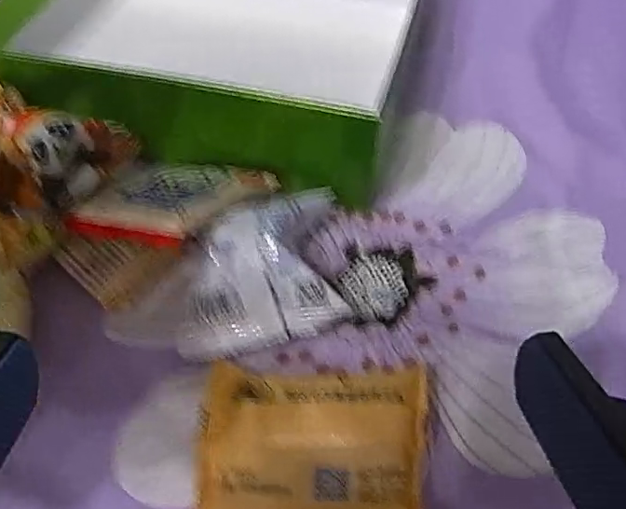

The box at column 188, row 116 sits 26.9 cm from the camera.
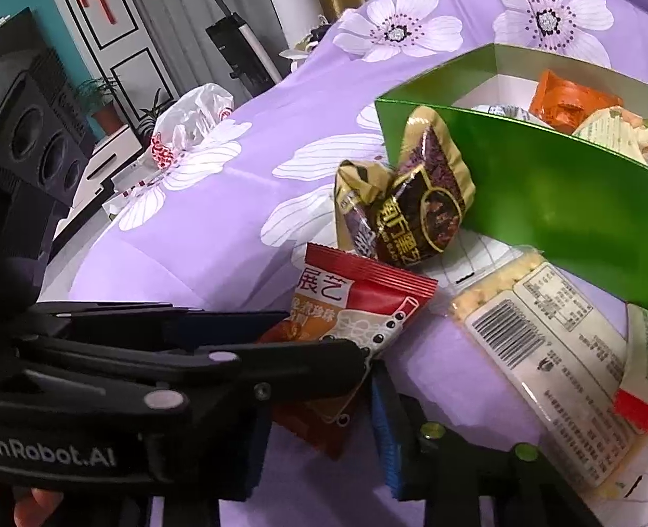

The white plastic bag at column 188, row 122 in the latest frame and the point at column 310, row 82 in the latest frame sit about 39.7 cm from each other.
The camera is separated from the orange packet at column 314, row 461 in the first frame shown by 19.7 cm.
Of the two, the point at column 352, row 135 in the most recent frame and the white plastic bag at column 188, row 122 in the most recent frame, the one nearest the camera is the point at column 352, row 135 in the most recent frame.
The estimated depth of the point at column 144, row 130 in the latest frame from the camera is 182.0 cm.
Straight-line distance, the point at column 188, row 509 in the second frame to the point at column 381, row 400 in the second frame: 6.3 cm.
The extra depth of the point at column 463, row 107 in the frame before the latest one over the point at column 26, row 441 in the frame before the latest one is 11.4 cm.
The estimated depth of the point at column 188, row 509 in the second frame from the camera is 4.6 cm.
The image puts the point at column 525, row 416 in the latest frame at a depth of 9.0 cm.
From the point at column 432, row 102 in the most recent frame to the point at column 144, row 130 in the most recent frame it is 225.4 cm.
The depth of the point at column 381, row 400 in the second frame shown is 8.9 cm.
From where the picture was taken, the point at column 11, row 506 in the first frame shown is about 20.5 cm away.
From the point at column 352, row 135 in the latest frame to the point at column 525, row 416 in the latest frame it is 25.4 cm.
